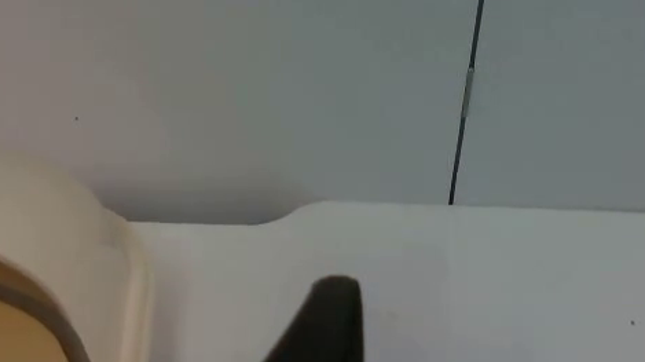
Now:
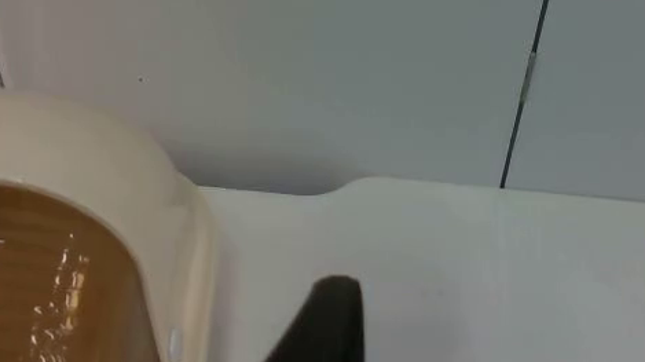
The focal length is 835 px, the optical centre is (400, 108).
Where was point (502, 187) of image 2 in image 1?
[451, 204]
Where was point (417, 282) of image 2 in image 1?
[368, 306]
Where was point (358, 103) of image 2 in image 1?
[299, 128]
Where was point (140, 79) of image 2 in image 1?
[73, 116]
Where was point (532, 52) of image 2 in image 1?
[470, 68]
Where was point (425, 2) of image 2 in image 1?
[358, 22]
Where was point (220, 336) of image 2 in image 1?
out of view
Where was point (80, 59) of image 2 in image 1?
[8, 100]
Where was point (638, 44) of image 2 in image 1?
[573, 53]
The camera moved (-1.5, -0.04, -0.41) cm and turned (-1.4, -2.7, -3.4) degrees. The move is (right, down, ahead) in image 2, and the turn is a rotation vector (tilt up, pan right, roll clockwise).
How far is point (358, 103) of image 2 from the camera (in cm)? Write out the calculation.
Same point in image 1: (299, 128)
Lens distortion: small
With the camera's turn undone = (299, 128) rotated by (1.4, 2.7, 3.4) degrees = (338, 103)
Shift in x = 338 - 358 = -20 px
Pixels from centre = 338 - 400 = -62 px
Depth = (focal length * move right - pixels from centre * move ahead) / shift = (835 * (-1.5) - (-62) * (-0.41)) / (-20) = (-1252.5 - 25.42) / (-20) = -1277.92 / (-20) = 63.9 cm
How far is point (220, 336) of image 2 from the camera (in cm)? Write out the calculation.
Same point in image 1: out of view, so can't triangulate
Depth ~ 57.0 cm
